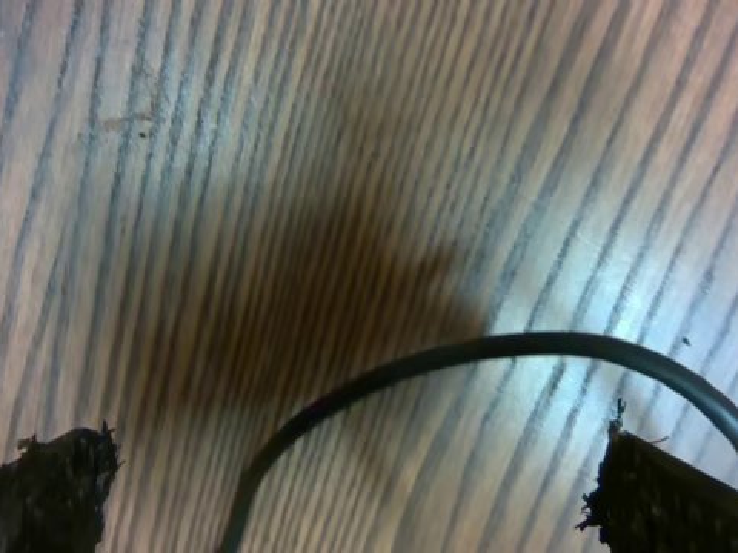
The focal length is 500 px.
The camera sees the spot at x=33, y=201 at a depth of 10.8 cm.
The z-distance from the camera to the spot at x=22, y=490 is 6.9 cm.
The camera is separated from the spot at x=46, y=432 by 12.2 cm.
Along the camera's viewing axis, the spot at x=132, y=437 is 12.4 cm out.
